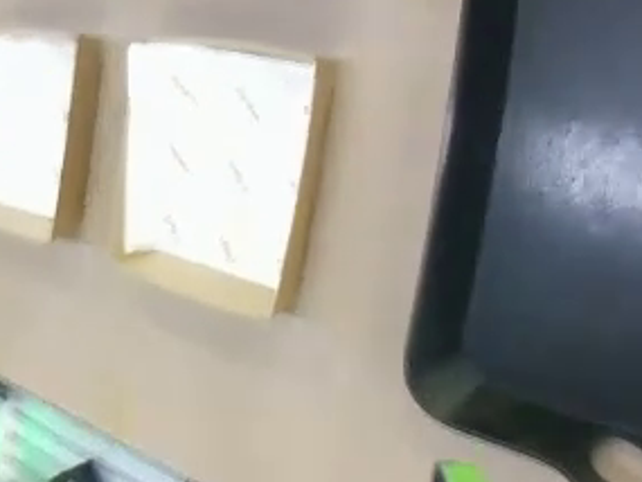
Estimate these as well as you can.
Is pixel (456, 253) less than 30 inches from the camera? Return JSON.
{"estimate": true}
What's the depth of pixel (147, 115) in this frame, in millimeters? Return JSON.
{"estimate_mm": 514}
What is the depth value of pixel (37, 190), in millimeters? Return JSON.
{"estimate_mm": 562}
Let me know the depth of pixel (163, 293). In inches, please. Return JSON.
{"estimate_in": 20.5}
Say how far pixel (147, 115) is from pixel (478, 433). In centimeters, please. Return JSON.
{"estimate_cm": 28.8}
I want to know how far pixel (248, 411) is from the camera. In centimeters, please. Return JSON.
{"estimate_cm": 48.7}
